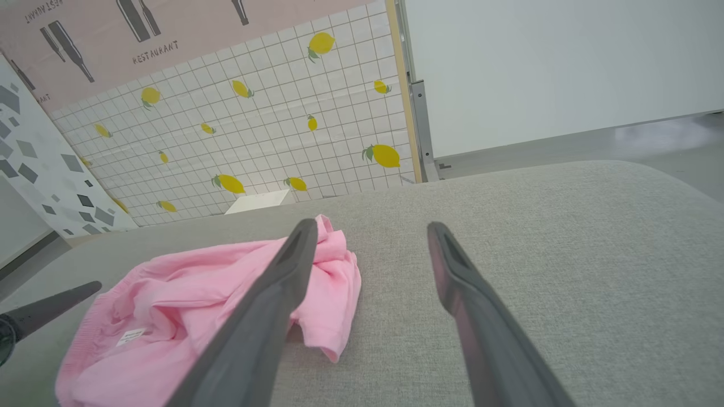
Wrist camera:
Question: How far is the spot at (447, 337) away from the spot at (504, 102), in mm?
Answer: 901

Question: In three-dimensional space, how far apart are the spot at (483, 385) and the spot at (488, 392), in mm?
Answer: 3

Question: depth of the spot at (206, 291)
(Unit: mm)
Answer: 234

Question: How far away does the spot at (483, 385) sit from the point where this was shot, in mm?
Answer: 64

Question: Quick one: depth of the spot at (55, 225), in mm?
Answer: 1281

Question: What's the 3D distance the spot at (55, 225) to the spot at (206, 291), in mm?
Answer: 1707

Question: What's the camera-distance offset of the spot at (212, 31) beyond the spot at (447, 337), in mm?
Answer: 539

